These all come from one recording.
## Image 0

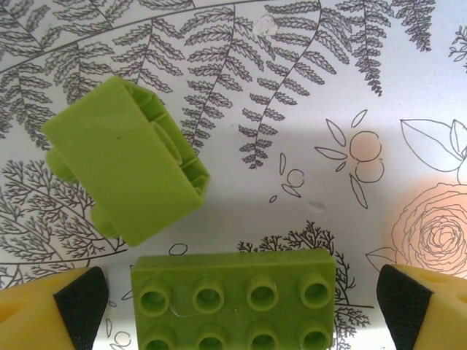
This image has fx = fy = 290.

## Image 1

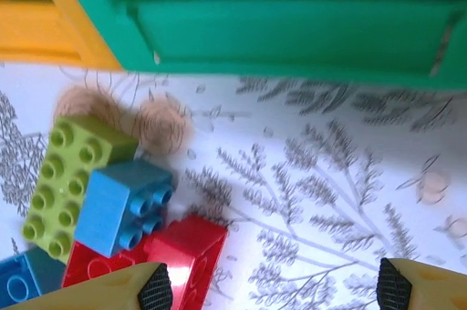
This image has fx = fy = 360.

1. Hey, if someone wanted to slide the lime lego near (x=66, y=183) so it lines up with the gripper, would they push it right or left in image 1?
right
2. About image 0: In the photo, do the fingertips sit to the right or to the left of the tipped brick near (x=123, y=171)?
right
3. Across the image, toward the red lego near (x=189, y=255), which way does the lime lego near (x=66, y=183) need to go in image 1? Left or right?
right
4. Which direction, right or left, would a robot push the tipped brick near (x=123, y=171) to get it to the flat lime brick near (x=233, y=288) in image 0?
right
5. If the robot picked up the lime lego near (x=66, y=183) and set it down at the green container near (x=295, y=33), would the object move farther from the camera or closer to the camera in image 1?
closer
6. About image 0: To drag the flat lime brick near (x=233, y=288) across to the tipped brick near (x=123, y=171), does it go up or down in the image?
up
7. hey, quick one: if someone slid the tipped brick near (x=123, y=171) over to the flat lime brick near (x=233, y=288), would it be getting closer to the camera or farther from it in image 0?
farther
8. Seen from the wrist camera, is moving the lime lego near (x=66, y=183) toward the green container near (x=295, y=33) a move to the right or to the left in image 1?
right
